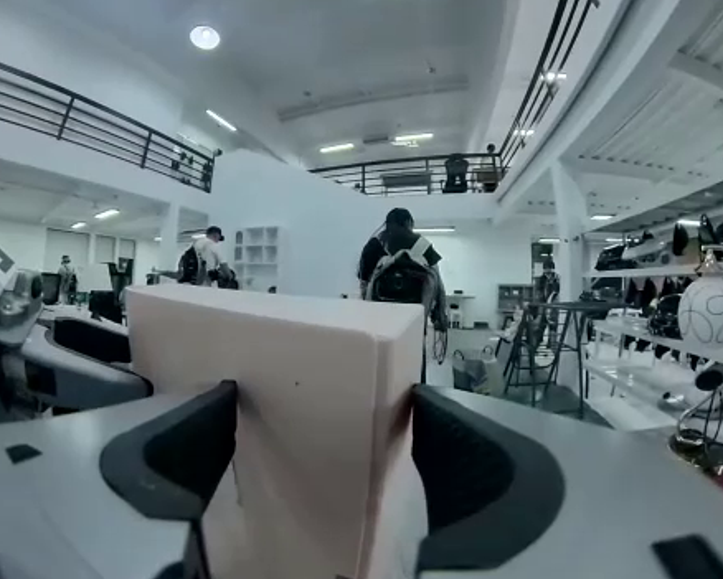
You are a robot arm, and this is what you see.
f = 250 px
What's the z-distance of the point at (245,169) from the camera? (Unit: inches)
Approximately 165.9 inches
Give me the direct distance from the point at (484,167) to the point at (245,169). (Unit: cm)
Approximately 511.0 centimeters
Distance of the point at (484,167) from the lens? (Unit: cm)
Approximately 492.8 centimeters
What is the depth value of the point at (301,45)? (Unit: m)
Approximately 3.683 meters
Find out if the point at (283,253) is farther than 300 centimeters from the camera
Yes
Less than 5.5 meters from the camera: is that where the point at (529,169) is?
Yes
